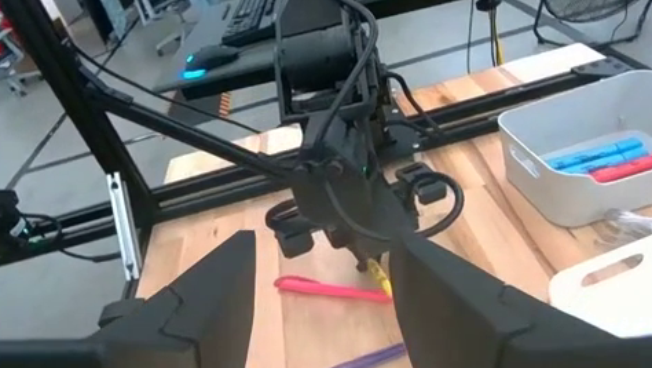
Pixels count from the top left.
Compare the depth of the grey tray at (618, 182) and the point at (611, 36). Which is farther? The point at (611, 36).
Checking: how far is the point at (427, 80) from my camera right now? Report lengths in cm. 258.5 cm.
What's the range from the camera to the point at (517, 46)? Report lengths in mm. 2671 mm.
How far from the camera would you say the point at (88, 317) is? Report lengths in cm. 169.0 cm.
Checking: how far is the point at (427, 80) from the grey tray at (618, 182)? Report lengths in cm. 221.4 cm.
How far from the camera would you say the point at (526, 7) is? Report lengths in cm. 306.3 cm.
